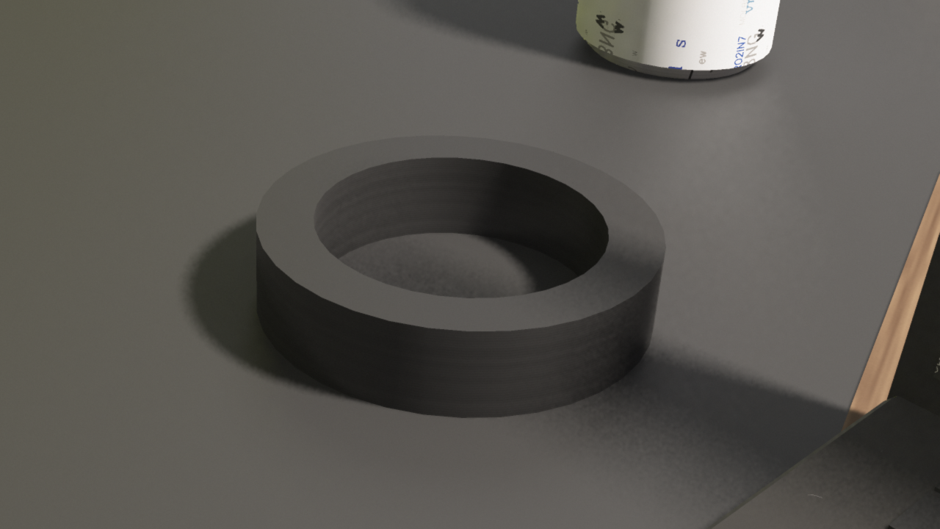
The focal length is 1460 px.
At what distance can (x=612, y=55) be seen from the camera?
0.536 meters

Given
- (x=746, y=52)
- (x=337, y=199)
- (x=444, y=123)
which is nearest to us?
(x=337, y=199)

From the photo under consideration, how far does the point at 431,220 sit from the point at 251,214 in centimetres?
5.2

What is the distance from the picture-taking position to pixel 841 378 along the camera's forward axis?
14.49 inches

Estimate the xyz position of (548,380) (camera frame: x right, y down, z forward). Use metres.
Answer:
(0.019, 0.027, 0.343)

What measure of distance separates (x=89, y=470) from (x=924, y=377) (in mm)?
188

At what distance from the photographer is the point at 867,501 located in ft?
1.000

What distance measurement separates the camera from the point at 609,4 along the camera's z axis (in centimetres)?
52.9

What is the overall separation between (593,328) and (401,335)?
4.6 centimetres

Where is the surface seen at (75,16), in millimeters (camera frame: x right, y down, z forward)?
(-148, -93, 549)

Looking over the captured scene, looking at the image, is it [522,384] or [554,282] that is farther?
[554,282]

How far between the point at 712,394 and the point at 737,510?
6.2 cm

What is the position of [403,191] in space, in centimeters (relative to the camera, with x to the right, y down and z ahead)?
(-1.9, -2.1, 41.0)

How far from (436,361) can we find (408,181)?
0.088 m

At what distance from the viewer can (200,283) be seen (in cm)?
38.7

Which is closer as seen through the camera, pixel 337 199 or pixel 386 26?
pixel 337 199

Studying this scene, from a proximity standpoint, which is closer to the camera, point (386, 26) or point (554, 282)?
point (554, 282)

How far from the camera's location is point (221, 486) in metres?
0.315

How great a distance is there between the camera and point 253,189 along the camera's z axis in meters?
0.436

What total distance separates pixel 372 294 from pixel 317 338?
0.017 meters

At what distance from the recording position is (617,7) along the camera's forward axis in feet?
1.727

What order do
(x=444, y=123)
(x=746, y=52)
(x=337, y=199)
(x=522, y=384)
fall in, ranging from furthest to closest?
(x=746, y=52)
(x=444, y=123)
(x=337, y=199)
(x=522, y=384)

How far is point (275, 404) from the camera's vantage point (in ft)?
1.123
